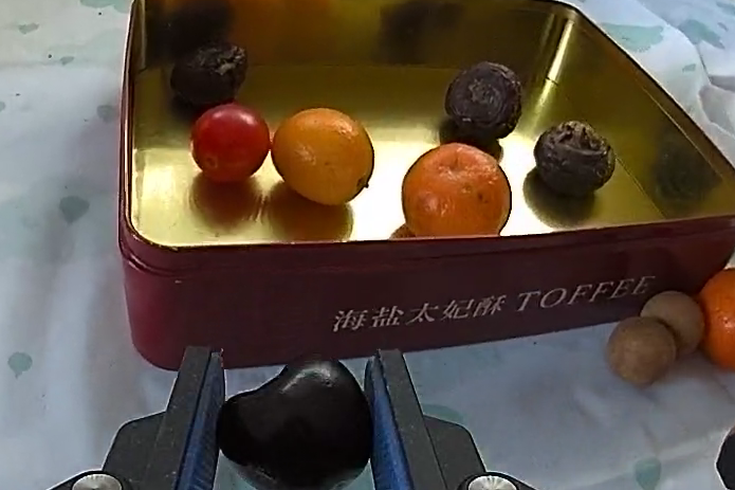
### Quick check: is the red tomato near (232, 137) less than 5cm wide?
yep

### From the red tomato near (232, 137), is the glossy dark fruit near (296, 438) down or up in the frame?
down

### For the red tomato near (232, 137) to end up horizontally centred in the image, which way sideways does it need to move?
right

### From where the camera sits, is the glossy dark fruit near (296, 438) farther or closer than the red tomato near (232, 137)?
closer

